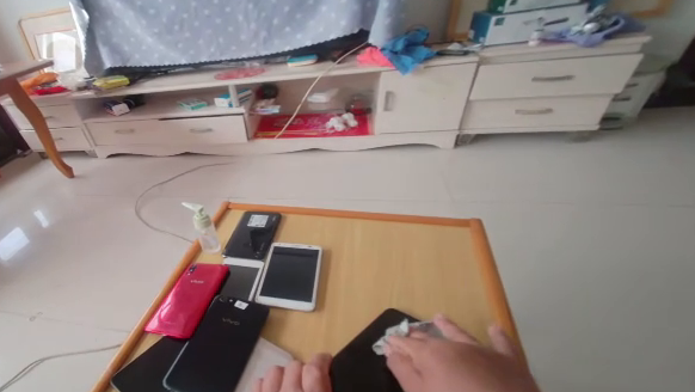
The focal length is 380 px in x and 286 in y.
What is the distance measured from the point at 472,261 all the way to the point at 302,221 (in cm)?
25.0

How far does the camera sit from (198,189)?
5.437 feet

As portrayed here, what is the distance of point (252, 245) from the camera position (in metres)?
0.62

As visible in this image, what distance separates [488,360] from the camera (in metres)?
0.38

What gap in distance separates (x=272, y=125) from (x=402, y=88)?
1.991ft

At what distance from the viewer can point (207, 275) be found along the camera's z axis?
0.55 m

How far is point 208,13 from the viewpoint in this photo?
5.133ft

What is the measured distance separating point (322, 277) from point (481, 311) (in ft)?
0.61

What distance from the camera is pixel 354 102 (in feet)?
7.13

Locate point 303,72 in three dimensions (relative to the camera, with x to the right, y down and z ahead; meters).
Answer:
(-0.198, -0.728, 1.736)

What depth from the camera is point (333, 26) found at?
164.2 cm

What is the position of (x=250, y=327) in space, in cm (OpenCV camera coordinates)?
(-12.0, 22.1, 47.7)

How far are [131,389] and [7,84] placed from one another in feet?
5.59

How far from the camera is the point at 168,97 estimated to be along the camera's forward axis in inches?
71.21

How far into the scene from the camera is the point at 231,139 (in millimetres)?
1821

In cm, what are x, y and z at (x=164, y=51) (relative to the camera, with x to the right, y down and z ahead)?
(-84.1, -93.8, 165.3)
